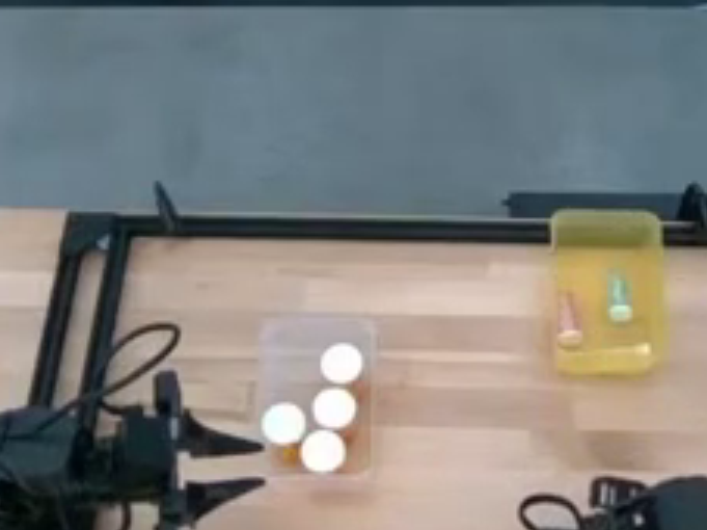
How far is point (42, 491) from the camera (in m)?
0.830
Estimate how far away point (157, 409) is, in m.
0.913
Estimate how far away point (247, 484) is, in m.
0.905
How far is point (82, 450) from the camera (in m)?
0.878
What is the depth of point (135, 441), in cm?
82.8
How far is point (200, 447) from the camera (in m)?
0.921
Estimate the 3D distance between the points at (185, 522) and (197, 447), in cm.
7.3
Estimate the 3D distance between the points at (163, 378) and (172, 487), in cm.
10.0
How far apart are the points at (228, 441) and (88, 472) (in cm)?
12.4
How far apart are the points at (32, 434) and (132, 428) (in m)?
0.077
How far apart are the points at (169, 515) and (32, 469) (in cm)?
12.8
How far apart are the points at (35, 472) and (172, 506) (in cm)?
12.5
